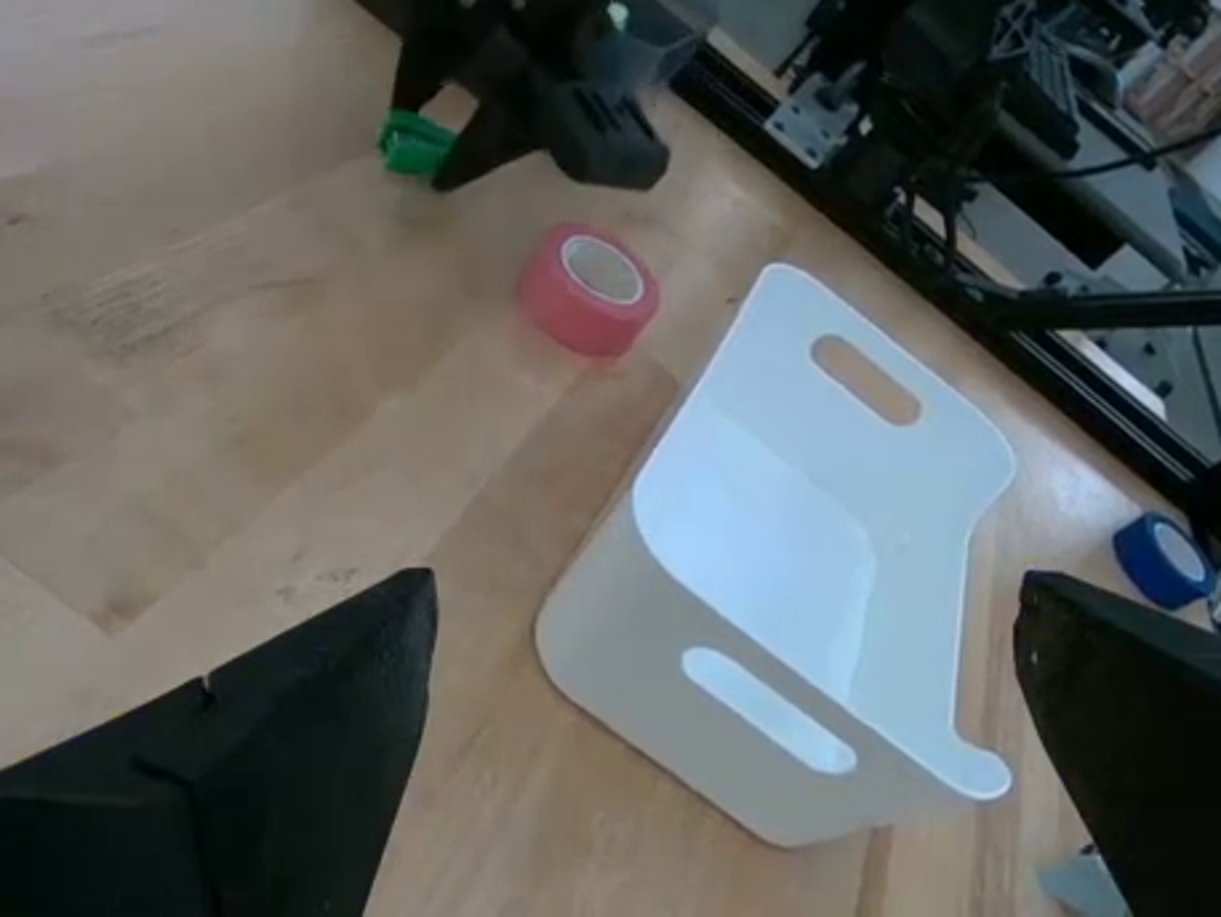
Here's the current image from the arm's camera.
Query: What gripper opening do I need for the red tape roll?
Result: My estimate is 5.9 cm.
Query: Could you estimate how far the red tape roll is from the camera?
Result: That's 37.9 cm.
